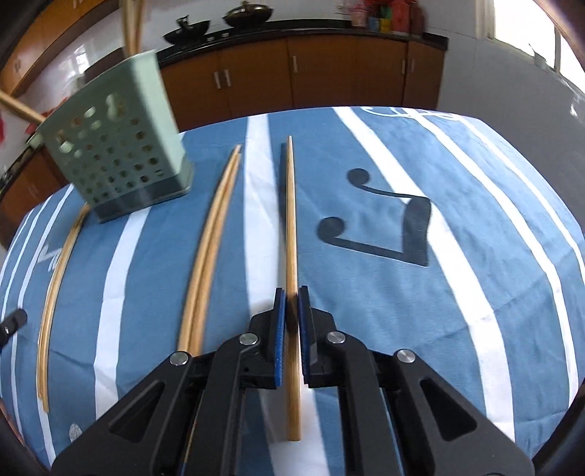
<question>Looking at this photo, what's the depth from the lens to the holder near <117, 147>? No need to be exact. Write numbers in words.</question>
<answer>One hundred forty-two millimetres</answer>
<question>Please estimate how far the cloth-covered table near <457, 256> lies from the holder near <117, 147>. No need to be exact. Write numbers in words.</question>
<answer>Two hundred ninety-three millimetres</answer>
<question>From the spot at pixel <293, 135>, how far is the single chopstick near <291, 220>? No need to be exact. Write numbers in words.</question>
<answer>One hundred forty-six millimetres</answer>
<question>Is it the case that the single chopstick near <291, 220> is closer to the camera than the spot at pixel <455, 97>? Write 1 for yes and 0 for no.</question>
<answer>1</answer>
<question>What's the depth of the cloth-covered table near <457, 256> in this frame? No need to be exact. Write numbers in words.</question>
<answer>One hundred thirty-seven millimetres</answer>
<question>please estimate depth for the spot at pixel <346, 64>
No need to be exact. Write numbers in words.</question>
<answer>One thousand thirty-six millimetres</answer>
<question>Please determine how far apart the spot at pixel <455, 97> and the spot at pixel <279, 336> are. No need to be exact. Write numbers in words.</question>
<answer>One thousand eight hundred seventy-three millimetres</answer>
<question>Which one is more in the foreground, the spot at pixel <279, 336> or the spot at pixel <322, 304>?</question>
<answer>The spot at pixel <279, 336></answer>
